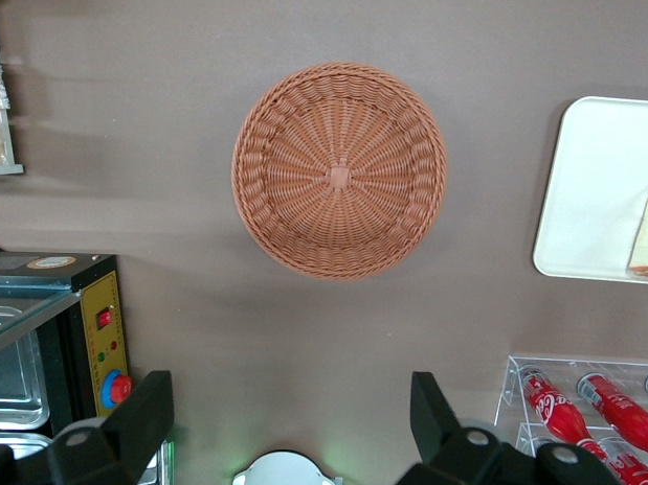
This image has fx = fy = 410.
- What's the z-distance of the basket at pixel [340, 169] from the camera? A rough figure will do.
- Its depth is about 596 millimetres.
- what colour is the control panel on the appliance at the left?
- The control panel is yellow.
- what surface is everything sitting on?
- a plain grey tabletop
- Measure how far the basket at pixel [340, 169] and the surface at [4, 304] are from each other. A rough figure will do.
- Estimated: 493 millimetres.
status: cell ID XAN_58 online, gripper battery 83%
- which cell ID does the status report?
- The status reports cell ID XAN_58.
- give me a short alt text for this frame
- Top-down wrist camera view of a round wicker basket on a grey table, with a white tray, red bottles and a small oven-like appliance around it.
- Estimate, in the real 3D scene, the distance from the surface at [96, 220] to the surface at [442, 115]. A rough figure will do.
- It's about 549 millimetres.
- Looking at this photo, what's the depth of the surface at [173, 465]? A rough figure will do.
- Close to 742 millimetres.
